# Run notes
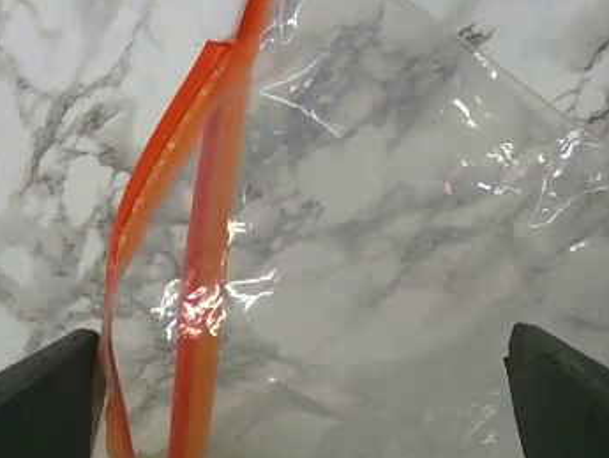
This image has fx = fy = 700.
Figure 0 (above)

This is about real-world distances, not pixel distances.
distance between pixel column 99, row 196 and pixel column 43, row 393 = 37.3 centimetres
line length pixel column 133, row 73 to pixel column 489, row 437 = 30.1 centimetres
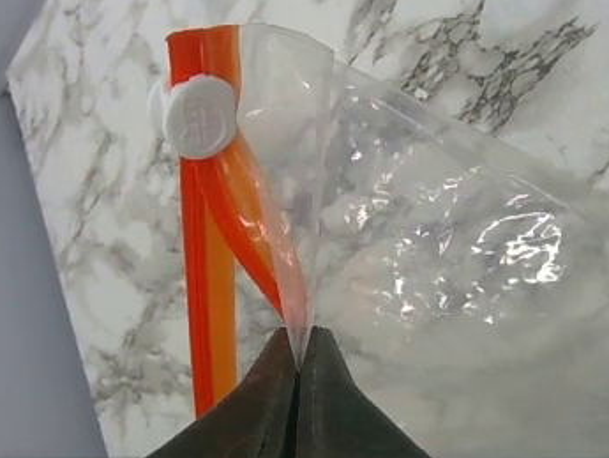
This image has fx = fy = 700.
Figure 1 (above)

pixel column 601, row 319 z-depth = 28.9 centimetres
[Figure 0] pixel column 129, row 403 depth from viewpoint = 47.6 centimetres
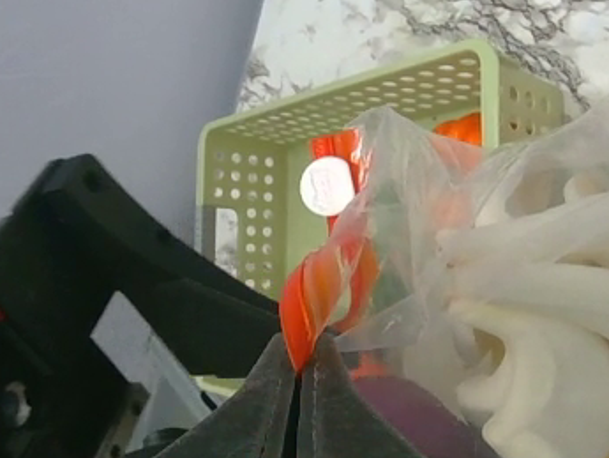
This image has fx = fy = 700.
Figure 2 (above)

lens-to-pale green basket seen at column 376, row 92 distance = 43.0 centimetres
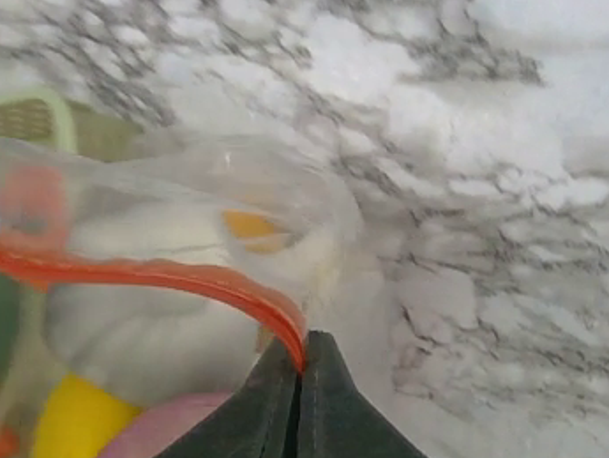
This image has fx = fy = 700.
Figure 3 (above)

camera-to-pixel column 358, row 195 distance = 37.1 centimetres
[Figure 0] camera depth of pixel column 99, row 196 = 47.1 centimetres
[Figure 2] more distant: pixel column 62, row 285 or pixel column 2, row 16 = Pixel column 2, row 16
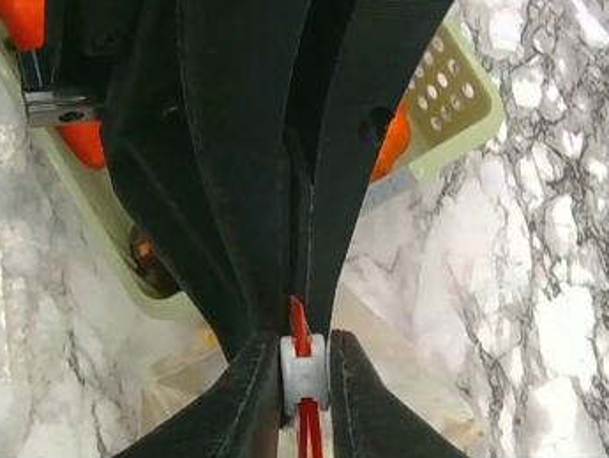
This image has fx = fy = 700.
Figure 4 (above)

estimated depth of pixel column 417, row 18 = 12.3 centimetres
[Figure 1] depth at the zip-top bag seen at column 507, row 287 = 32.2 centimetres
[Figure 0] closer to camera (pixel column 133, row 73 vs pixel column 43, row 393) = Pixel column 43, row 393
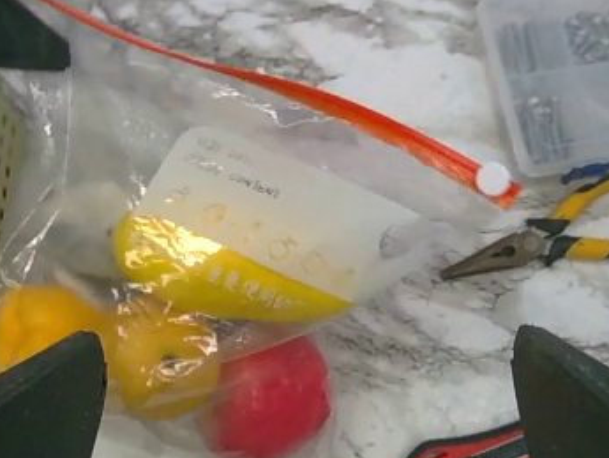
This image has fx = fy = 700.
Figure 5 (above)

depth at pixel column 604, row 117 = 43.5 centimetres
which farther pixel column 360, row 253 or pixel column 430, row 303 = Pixel column 430, row 303
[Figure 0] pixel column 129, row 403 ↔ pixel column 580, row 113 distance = 34.4 centimetres
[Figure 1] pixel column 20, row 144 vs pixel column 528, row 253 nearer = Pixel column 528, row 253
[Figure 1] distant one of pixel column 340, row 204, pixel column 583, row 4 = Pixel column 340, row 204
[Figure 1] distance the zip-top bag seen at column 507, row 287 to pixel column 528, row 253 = 2.0 centimetres
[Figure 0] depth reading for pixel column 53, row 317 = 51.5 centimetres
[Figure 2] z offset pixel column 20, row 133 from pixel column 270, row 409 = 54.6 centimetres
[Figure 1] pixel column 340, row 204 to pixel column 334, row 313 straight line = 6.5 centimetres
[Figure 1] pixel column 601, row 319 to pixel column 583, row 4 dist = 13.2 centimetres
